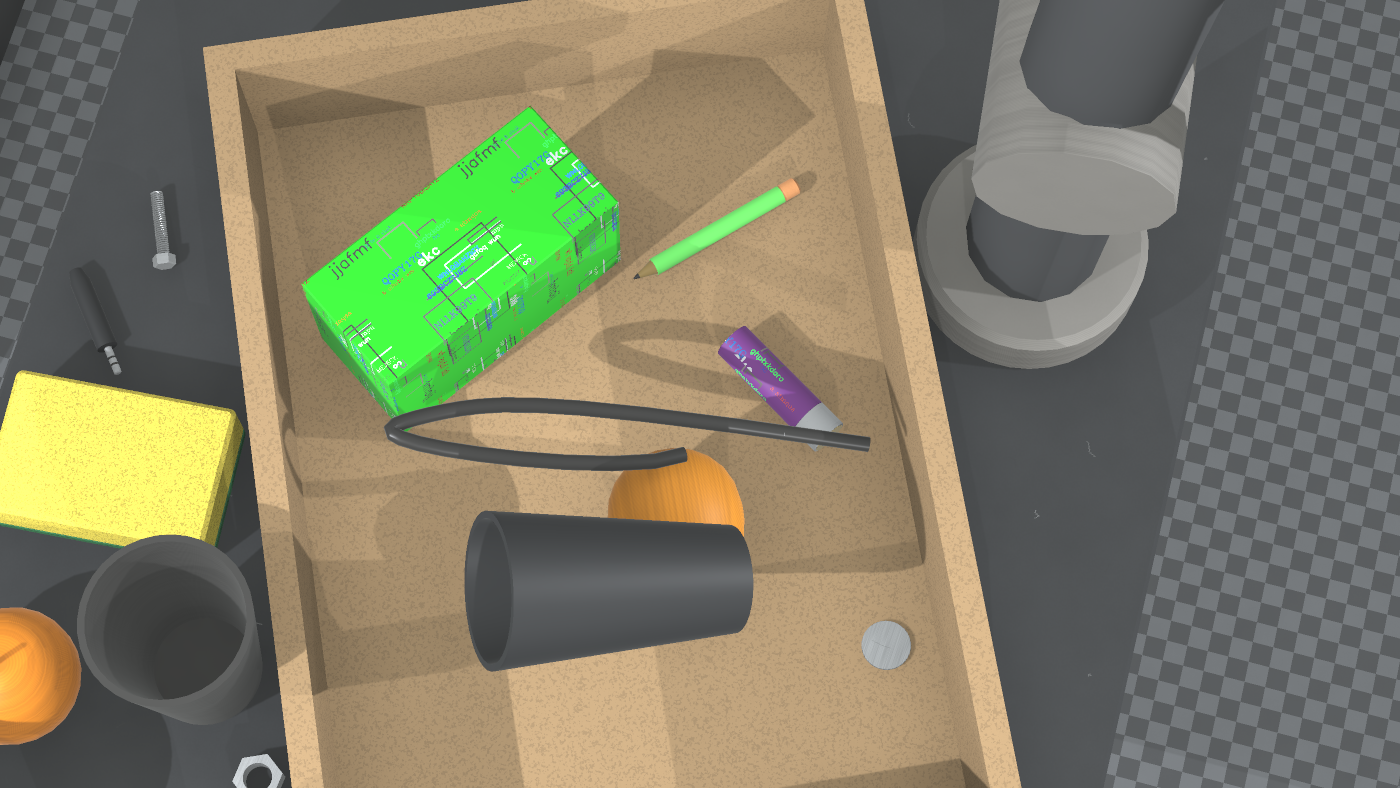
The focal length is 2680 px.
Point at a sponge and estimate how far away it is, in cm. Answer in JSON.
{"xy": [114, 462], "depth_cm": 120.0}
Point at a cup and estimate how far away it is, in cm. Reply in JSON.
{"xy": [172, 629], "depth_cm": 120.6}
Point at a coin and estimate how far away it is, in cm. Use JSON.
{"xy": [886, 645], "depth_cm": 120.9}
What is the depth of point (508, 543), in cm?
108.2
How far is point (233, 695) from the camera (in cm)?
114.8
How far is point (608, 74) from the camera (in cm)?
128.4
